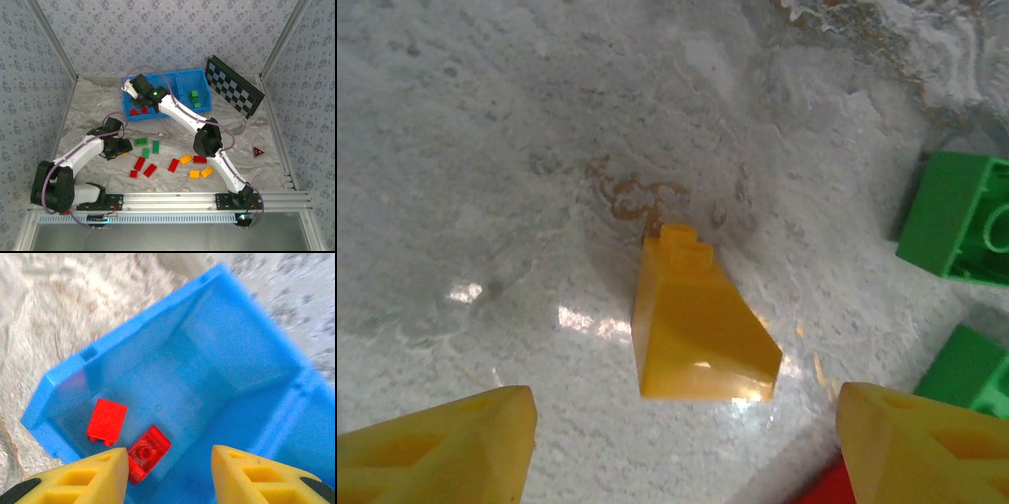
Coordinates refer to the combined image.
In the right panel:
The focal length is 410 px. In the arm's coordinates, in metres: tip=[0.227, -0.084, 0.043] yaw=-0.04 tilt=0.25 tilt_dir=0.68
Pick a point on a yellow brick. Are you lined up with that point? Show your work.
Yellow brick: at (699, 336)
Going straight down, the gripper lands at: (684, 407)
Offset right in the picture: about 0.003 m
Offset up in the picture: about 0.018 m
Picture right, in the arm's axes = (cos(yaw), sin(yaw)) = (cos(-0.04), sin(-0.04)) = (0.999, -0.040)
Picture up, in the arm's axes = (-sin(yaw), cos(yaw)) = (0.040, 0.999)
Move = offset right * picture right + offset up * picture up = 0.003 * (0.999, -0.040) + 0.018 * (0.040, 0.999) = (0.004, 0.018) m
Target = tip + move = (0.227, -0.084) + (0.004, 0.018) = (0.231, -0.066) m
Length of the move = sqrt(0.004^2 + 0.018^2) = 0.018 m
Lined up (within 0.02 m)? 0.018 < 0.02, so yes
